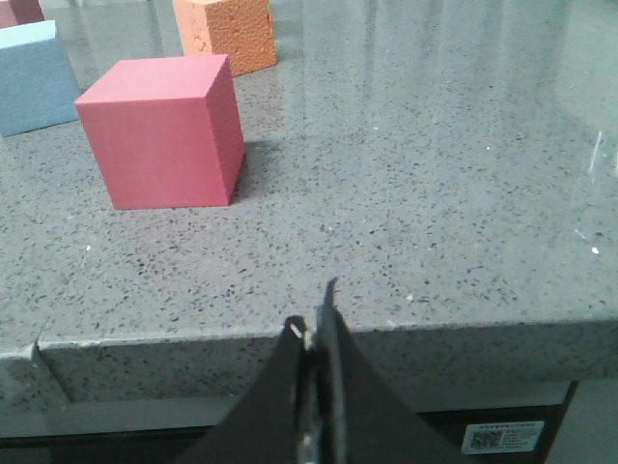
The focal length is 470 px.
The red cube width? About 8.1 centimetres, judging by the image.
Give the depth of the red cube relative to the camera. Around 22.5 centimetres.
